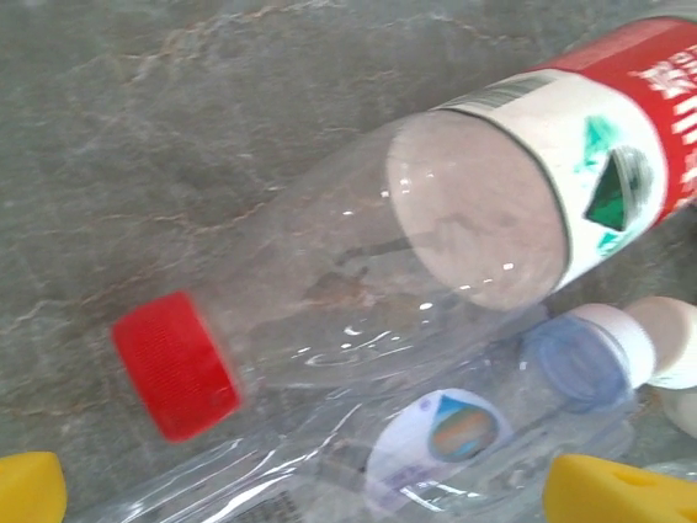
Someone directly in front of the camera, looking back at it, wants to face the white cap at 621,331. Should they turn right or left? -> left
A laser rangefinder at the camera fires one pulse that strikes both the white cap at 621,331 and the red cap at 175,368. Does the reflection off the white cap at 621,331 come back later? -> yes
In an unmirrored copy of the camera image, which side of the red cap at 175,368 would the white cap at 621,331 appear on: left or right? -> right
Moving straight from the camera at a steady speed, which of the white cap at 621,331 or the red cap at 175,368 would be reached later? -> the white cap
